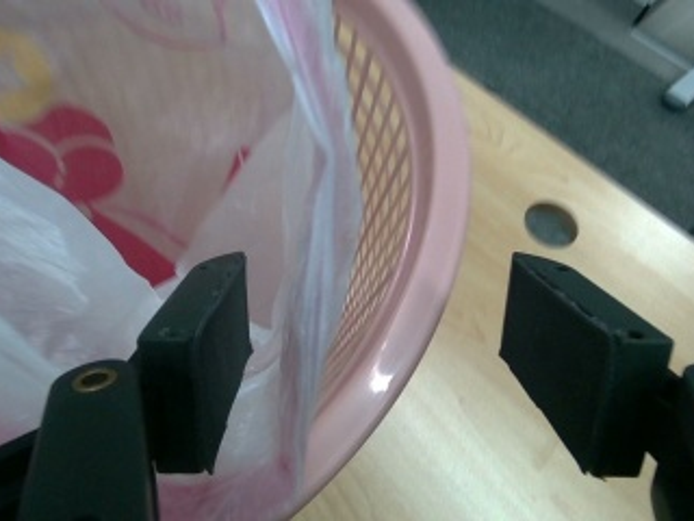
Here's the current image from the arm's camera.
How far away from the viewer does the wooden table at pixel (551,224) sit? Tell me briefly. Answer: Approximately 44.1 centimetres.
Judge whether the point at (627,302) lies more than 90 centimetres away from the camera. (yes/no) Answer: No.
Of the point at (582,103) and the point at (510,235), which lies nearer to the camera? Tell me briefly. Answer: The point at (510,235) is closer.
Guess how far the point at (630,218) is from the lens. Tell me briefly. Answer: About 44.3 centimetres.
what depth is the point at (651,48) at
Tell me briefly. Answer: The point at (651,48) sits about 145.8 centimetres away.
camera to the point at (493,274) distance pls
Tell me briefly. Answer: 41.0 centimetres from the camera.
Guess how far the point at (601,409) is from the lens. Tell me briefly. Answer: Roughly 7.2 centimetres from the viewpoint.
